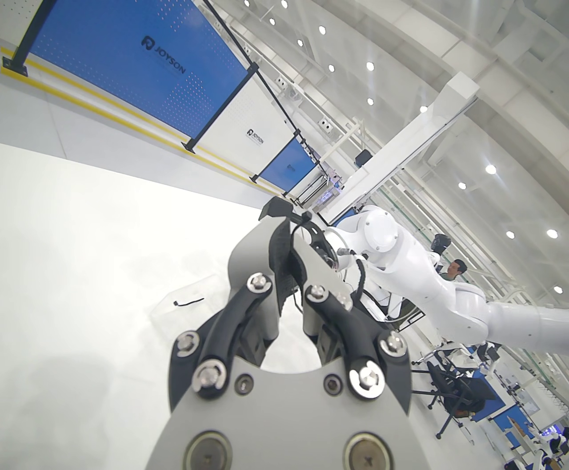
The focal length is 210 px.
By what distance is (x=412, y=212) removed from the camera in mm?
5212

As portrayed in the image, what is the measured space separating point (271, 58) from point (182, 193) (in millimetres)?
6100

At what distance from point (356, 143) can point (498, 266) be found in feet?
14.713

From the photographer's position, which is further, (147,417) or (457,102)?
(457,102)

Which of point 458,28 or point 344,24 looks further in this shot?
point 344,24

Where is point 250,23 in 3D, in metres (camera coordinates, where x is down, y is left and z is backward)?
(-4.920, 0.942, -4.668)

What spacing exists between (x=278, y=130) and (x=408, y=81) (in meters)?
3.112

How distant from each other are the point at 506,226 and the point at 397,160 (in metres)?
2.868

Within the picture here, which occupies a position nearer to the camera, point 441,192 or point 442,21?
point 442,21

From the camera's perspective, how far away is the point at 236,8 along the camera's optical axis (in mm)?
4486

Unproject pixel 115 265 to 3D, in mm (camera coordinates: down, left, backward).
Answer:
(38, 212, -250)

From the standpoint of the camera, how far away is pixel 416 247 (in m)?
0.358

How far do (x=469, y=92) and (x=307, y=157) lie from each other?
274.1 cm

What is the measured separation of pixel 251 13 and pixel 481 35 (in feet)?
15.202

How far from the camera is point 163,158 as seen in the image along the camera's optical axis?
1.846 m

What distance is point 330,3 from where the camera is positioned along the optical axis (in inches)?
151.20

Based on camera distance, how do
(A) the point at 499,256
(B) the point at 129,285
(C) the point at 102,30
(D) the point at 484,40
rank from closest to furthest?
(B) the point at 129,285 → (C) the point at 102,30 → (D) the point at 484,40 → (A) the point at 499,256

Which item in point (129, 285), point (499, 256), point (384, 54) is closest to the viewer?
point (129, 285)

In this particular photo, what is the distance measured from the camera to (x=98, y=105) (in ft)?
4.797

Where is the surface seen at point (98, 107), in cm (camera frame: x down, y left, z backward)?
(-93.9, 141.4, -145.9)

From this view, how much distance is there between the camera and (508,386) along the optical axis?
3.356m

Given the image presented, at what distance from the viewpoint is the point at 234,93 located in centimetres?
211.9

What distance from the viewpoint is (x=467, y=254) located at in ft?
16.337
